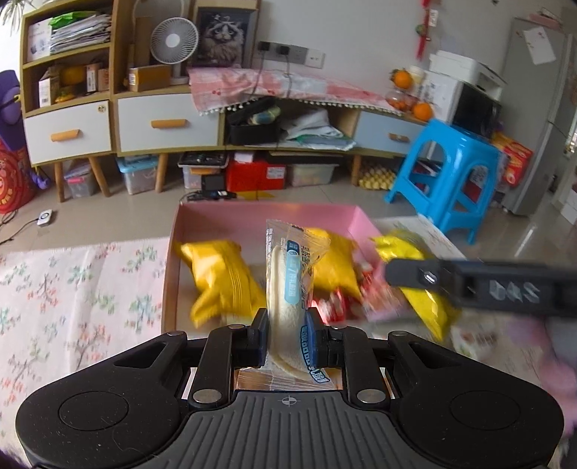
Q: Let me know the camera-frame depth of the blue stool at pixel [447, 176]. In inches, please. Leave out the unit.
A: 36.3
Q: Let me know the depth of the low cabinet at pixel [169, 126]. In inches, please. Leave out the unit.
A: 33.1
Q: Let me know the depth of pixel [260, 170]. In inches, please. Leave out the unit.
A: 42.3
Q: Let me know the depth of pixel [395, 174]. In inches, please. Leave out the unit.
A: 56.6
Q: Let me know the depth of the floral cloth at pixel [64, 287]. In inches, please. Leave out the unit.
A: 9.6
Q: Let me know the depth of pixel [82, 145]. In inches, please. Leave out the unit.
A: 29.5
